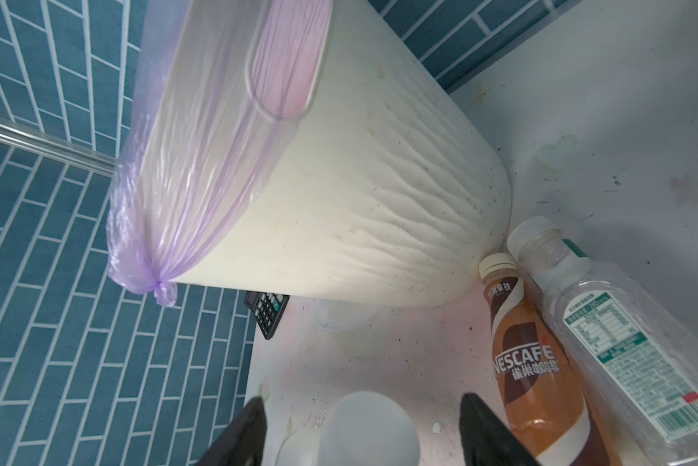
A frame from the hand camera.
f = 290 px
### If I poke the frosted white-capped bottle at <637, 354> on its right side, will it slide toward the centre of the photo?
yes

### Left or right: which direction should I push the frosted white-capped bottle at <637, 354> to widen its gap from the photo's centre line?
right

